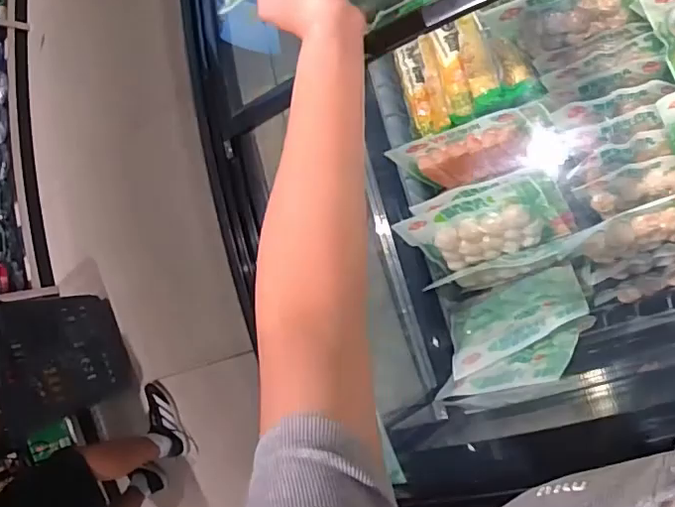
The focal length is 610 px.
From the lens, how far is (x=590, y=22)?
69.3 cm

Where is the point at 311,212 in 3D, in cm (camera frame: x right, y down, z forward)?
(-1.7, -2.7, 40.3)

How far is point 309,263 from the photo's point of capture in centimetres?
39.0

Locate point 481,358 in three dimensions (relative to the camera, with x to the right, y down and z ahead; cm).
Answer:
(18.0, 13.5, 75.4)

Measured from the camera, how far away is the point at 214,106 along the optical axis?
2.151 feet

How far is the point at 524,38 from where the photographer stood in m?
0.737

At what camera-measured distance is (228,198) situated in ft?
2.139

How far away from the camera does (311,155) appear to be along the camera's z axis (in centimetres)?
41.7

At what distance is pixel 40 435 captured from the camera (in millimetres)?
1875

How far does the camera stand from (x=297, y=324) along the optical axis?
371 mm

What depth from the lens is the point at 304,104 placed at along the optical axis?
1.411 ft
